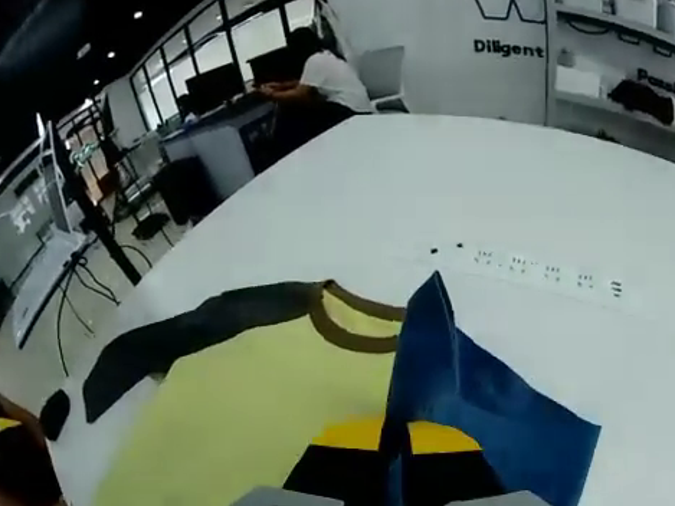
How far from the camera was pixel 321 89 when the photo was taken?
5.551 ft

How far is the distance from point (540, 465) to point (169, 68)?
603.3 centimetres

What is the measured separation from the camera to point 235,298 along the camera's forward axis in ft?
1.182

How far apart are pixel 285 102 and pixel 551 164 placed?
175.3 centimetres

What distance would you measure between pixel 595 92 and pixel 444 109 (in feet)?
4.075

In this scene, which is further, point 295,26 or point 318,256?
point 295,26

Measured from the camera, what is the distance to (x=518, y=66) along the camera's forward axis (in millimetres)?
1626

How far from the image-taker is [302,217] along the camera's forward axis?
488 mm

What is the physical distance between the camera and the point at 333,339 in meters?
0.283

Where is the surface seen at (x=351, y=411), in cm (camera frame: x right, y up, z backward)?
(0.8, -12.9, -22.3)

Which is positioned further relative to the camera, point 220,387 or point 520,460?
point 220,387

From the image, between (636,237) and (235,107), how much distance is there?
2.470 meters

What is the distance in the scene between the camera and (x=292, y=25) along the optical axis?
8.676 feet

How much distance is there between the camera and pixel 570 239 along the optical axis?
12.05 inches

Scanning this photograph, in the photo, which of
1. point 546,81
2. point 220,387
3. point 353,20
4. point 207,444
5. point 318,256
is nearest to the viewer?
point 207,444

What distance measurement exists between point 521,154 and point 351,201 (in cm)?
36.3

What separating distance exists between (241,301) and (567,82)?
1869mm

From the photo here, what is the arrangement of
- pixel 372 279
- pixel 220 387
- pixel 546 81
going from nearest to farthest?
pixel 220 387 < pixel 372 279 < pixel 546 81

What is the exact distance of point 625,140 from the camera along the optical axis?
4.084 ft

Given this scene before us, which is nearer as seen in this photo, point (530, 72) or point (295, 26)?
point (530, 72)

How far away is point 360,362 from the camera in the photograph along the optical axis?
0.256m

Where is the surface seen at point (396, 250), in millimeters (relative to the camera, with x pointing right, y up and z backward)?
(72, 3, -368)

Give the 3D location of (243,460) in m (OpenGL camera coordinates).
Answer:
(-0.088, -0.174, -0.207)
